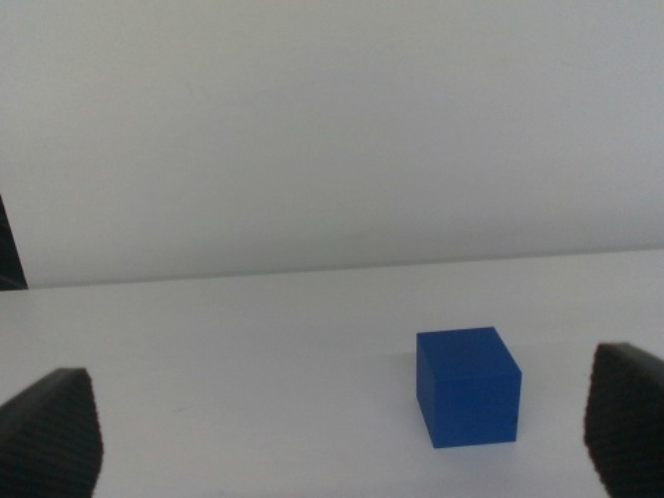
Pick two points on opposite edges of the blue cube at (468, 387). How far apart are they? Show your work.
Physical size ~ 6.8 cm
Endpoints: (464, 330), (473, 444)
Size in the image = sqrt((473 - 464)**2 + (444 - 330)**2) = 114 px
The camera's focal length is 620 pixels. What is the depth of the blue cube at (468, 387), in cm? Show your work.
Depth = focal length * physical size / size in the image = 620 * 6.8 / 114 = 37.0 cm
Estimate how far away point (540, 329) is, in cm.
48.5
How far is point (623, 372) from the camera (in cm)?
10.5
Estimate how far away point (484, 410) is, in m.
0.36
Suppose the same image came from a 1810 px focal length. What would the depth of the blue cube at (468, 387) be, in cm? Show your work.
Depth = focal length * physical size / size in the image = 1810 * 6.8 / 114 = 108.0 cm
